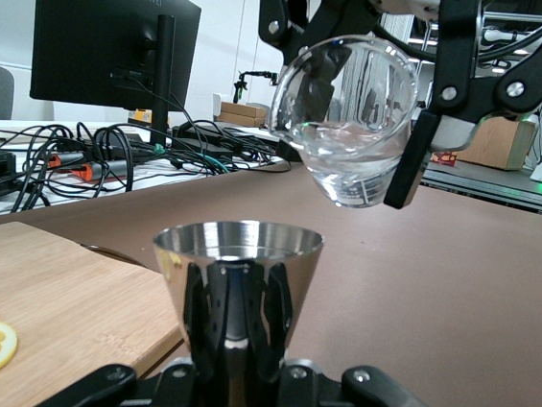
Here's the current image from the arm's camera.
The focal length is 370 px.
**Question:** Estimate the distance between the camera and pixel (0, 106).
A. 101.4 centimeters
B. 288.6 centimeters
C. 171.1 centimeters
**Answer:** C.

**Question:** Find out if pixel (262, 404) is farther than 20 centimeters from the camera
A. Yes
B. No
**Answer:** B.

**Question:** the depth at pixel (338, 337)?
A. 54.0 centimeters
B. 10.1 centimeters
C. 17.7 centimeters
D. 30.9 centimeters
**Answer:** D.

